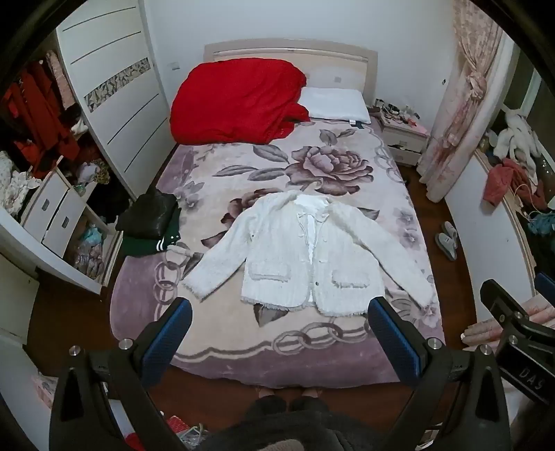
- the surface at (434,271) → the floral bed blanket seen at (243,167) length: 144.6 cm
- Euclidean distance the white fuzzy jacket seen at (298,253) to the surface at (357,162): 68.8 cm
- the floral bed blanket seen at (243,167) camera range: 105.3 cm
- the white fuzzy jacket seen at (298,253) camera range: 77.1 cm
- the surface at (399,96) depth from viewpoint: 135.2 cm
- camera range to the red quilt seen at (236,101): 105.9 cm
- the surface at (434,271) observed depth: 120.3 cm
